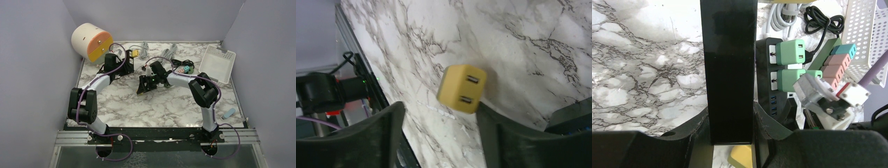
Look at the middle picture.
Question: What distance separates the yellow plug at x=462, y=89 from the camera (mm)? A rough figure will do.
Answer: 124mm

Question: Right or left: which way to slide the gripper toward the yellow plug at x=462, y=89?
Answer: right

